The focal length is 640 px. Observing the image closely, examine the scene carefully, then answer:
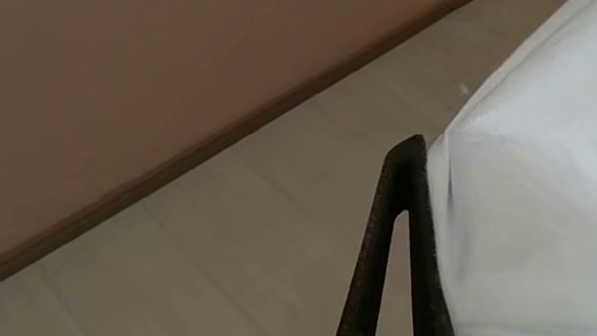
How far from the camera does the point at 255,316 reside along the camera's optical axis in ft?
3.413

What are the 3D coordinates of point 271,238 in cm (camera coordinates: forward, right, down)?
(113.9, -4.2, 12.2)

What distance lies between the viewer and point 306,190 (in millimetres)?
1204

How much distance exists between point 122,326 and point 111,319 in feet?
0.087

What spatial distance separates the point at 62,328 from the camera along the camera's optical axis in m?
1.075

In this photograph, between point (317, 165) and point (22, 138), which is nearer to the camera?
point (22, 138)

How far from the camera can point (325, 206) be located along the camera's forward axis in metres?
1.174

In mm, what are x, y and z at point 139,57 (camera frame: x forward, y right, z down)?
(1035, -239, -168)

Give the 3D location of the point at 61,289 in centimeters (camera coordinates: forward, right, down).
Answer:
(112.7, -38.9, 20.3)

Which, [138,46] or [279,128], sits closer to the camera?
[138,46]

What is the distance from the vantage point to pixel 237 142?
1290mm

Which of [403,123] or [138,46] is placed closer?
[138,46]

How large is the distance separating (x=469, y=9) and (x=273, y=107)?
573mm

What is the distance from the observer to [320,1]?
1204 millimetres

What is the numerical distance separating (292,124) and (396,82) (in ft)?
0.807

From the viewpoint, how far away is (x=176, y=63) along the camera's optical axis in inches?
42.58

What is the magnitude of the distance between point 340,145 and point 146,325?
485mm

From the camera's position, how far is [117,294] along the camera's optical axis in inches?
43.53

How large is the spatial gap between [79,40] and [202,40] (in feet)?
0.665

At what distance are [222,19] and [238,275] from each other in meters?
0.423

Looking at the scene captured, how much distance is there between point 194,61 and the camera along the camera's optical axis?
1101 mm
